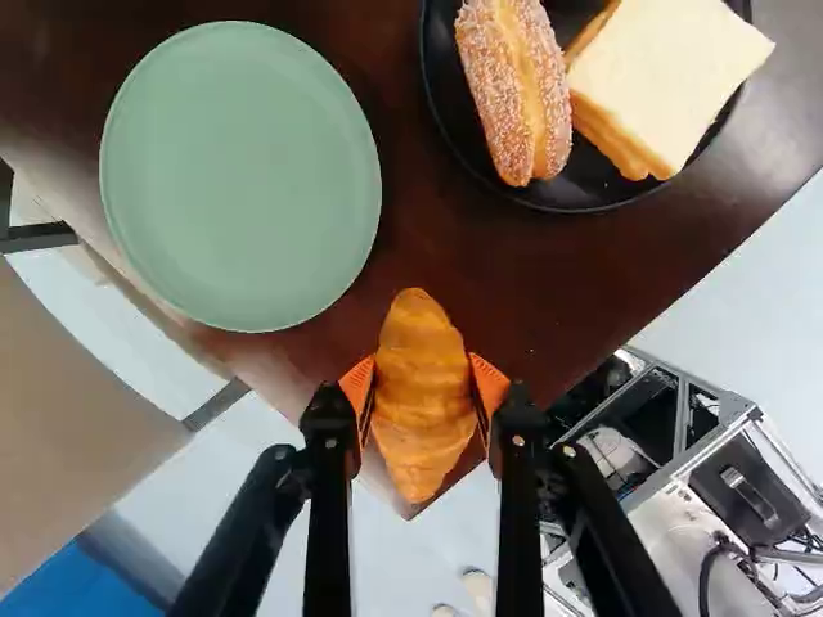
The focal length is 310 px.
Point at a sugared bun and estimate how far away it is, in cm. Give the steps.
Position in the image: (502, 97)
Edge pixels: (473, 99), (565, 71)
Size in the image = √((565 − 473)² + (99 − 71)²) = 96 px
Physical size ≈ 6.2 cm
Depth = focal length × physical size / size in the image = 310 × 6.2 / 96 = 20.0 cm
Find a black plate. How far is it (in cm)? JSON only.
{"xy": [572, 198], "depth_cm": 26.5}
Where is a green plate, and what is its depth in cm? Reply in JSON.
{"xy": [241, 175], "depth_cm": 27.3}
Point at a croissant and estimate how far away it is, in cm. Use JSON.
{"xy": [418, 400], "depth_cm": 16.6}
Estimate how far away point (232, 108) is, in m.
0.260
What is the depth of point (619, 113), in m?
0.219
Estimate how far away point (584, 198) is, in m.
0.265
